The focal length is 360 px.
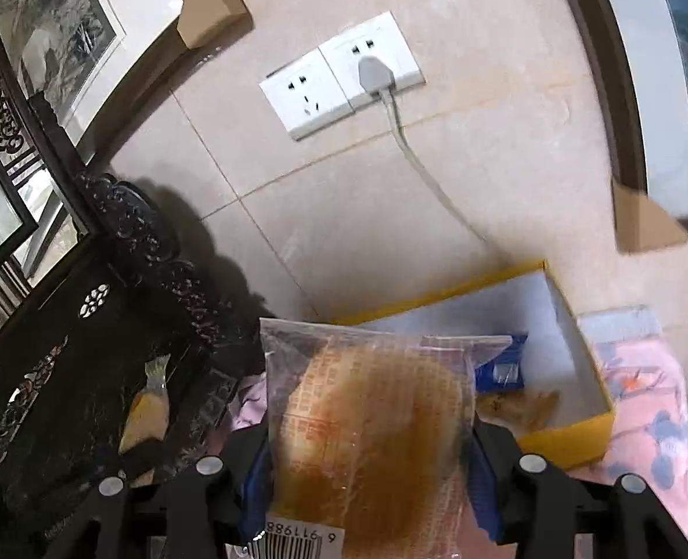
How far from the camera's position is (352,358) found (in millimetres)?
105

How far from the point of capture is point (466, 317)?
18.28 inches

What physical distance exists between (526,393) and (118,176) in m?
0.721

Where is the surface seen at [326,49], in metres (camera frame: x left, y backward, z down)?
(0.024, -0.321, -0.244)

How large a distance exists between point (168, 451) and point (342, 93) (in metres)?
0.576

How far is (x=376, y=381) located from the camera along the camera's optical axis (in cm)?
9.9

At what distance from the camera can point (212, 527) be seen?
53 mm

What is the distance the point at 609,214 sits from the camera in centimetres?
33.4

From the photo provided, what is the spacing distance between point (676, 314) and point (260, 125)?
0.656 meters

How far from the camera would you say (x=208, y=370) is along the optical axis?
0.613 meters

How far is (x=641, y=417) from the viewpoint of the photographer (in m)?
0.274

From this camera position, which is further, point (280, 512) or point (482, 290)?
point (482, 290)

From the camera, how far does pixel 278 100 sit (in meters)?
0.374

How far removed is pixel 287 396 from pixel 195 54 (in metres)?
0.443

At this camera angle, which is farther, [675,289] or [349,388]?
[675,289]

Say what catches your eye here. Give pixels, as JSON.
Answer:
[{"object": "clear bag", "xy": [377, 442]}]

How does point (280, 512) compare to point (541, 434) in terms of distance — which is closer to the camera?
point (280, 512)

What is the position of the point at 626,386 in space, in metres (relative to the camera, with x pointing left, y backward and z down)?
(-0.337, -0.315, 0.124)
